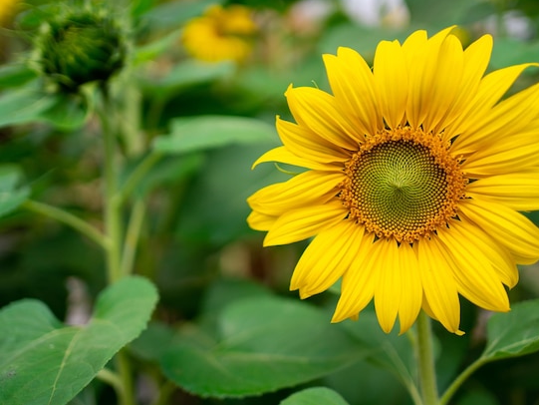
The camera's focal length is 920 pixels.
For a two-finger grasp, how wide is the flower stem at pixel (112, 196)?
0.8 centimetres

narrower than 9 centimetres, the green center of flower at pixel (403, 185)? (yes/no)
Yes

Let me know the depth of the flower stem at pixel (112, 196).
56.2 centimetres

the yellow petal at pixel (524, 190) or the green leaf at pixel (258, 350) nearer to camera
The yellow petal

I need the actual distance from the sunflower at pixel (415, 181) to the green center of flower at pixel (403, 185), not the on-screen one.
0.6 centimetres

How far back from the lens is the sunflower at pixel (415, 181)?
43.3 centimetres

